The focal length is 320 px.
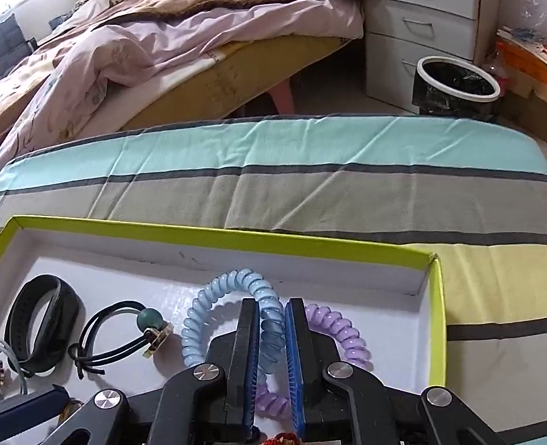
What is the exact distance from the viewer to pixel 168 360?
137 millimetres

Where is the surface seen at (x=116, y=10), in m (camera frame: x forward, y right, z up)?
(1.419, -0.923, 1.261)

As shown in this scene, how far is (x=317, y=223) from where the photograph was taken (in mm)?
175

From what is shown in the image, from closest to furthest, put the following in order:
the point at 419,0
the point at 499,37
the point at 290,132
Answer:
the point at 290,132
the point at 419,0
the point at 499,37

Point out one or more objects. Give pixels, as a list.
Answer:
- pale blue coil hair tie (217, 292)
- purple coil hair tie (339, 333)

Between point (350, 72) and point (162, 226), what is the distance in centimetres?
132.7

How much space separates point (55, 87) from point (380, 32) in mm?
964

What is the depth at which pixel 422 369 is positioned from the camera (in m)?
0.107

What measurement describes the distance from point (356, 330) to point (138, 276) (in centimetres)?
12.1

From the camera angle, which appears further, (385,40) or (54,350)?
(385,40)

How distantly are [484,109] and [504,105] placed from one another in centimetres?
43.8

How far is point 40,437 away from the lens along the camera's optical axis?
111 millimetres

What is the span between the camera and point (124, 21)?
0.611m

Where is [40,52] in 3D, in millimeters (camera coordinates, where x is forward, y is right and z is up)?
(1250, -1299, 963)

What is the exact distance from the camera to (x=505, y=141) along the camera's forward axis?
18.7cm

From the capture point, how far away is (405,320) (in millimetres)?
131

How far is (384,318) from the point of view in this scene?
0.134m

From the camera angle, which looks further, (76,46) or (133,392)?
(76,46)
